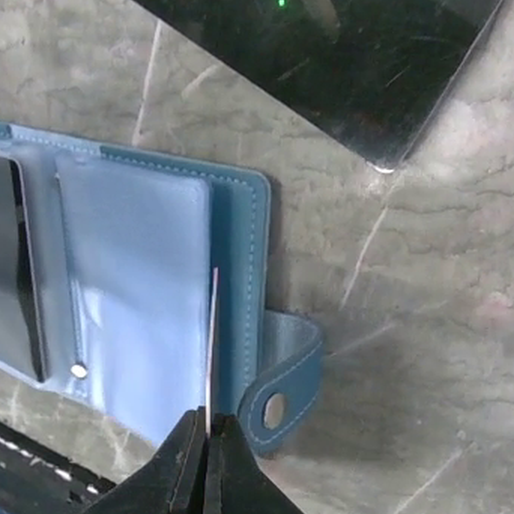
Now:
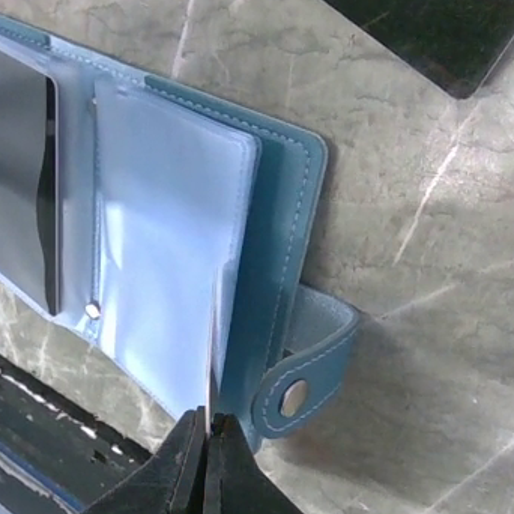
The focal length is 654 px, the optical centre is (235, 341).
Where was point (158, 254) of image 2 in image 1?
[127, 308]
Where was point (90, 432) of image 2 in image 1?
[65, 474]
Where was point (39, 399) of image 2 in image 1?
[12, 446]
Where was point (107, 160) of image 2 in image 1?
[74, 224]
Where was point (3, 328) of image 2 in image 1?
out of view
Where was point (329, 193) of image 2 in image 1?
[280, 249]
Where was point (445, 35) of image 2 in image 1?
[369, 121]
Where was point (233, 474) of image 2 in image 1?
on the gripper
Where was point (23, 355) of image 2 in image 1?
out of view
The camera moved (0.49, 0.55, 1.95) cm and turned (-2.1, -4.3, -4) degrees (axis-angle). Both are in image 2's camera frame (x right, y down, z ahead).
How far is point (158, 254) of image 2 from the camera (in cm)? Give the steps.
In image 1: (127, 308)
Lens distortion: small
Without the rotation = (127, 308) rotated by (2.1, 4.3, 4) degrees = (180, 279)
Shift in y = 279 - 254 = 25 px
Pixels from centre = 279 - 341 = -62 px
Depth = (focal length * move down - pixels from centre * move ahead) / shift = (654 * 0.55 - (-62) * 1.95) / 25 = (359.7 - (-120.9)) / 25 = 480.6 / 25 = 19.2 cm
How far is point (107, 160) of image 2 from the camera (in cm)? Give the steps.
In image 1: (74, 224)
Lens distortion: small
Without the rotation = (74, 224) rotated by (2.1, 4.3, 4) degrees = (133, 192)
Shift in y = 192 - 160 = 32 px
Pixels from centre = 192 - 341 = -149 px
Depth = (focal length * move down - pixels from centre * move ahead) / shift = (654 * 0.55 - (-149) * 1.95) / 32 = (359.7 - (-290.55)) / 32 = 650.25 / 32 = 20.3 cm
